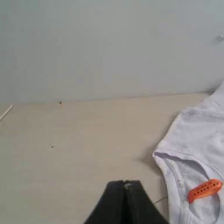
For alignment with the collar at column 172, row 188, the direction of travel is right.
Projected onto the approach axis, the distance from the fingertips to the collar at column 172, row 188 comes to 25 cm.
